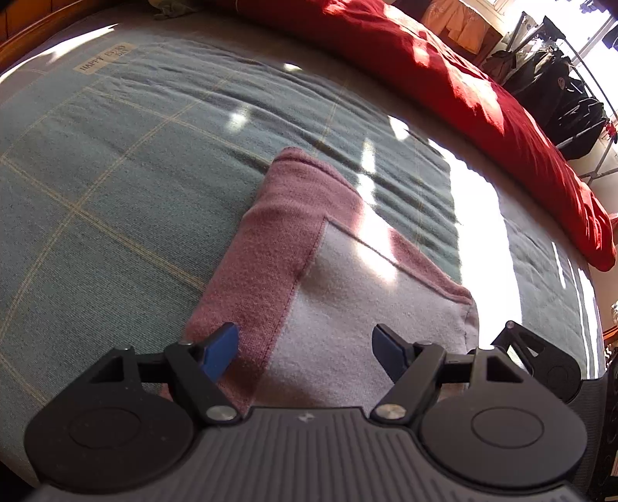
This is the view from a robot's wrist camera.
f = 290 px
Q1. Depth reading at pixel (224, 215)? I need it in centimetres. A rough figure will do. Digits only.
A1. 24

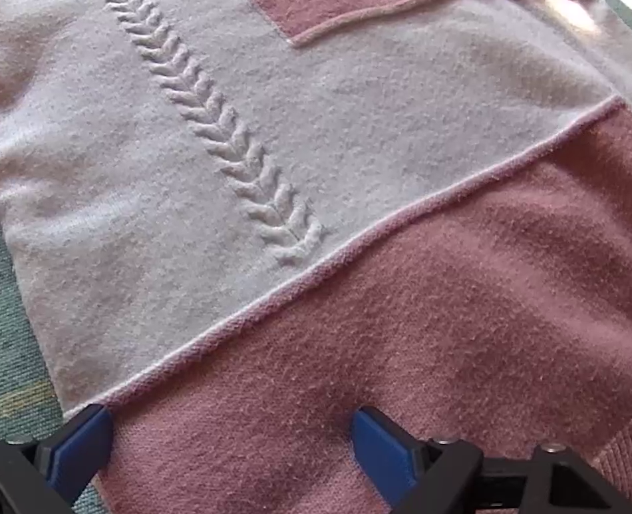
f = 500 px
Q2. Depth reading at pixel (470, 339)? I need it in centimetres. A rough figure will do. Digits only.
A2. 17

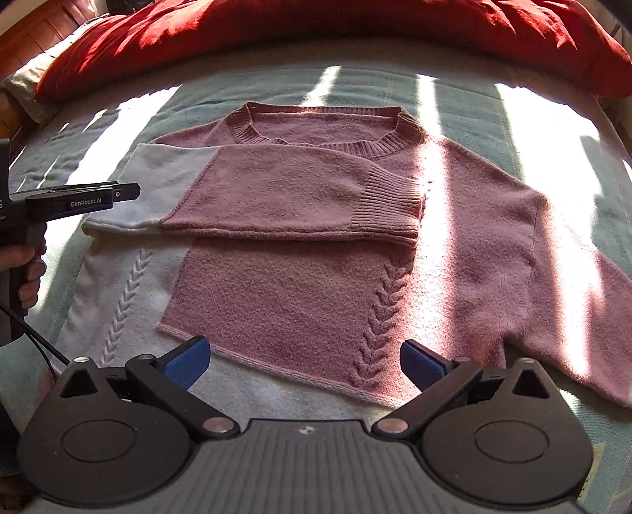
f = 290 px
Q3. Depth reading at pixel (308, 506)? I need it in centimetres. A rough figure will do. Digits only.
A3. 4

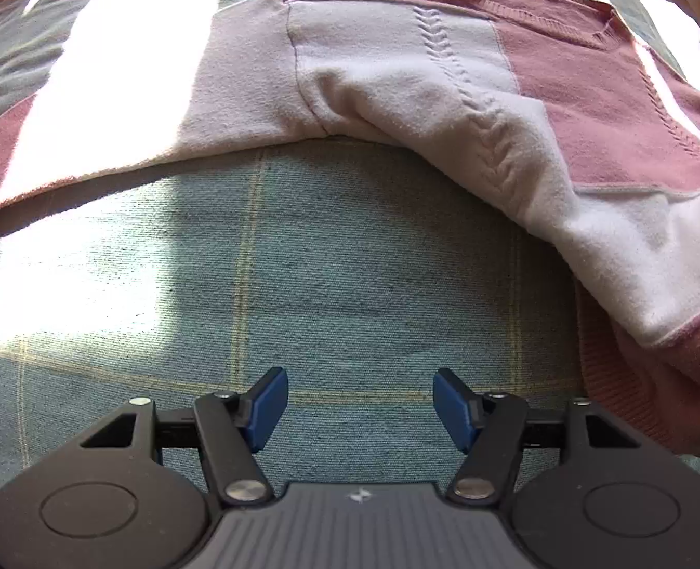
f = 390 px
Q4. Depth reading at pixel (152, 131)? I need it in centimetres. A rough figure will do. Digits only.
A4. 22

